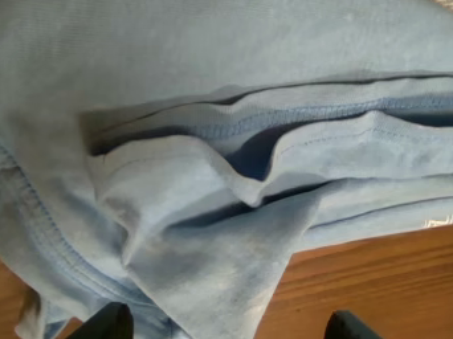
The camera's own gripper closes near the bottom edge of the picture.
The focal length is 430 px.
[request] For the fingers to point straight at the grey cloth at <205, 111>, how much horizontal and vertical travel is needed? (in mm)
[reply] left: 9 millimetres and up: 24 millimetres
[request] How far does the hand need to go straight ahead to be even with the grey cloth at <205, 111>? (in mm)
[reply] 78 millimetres
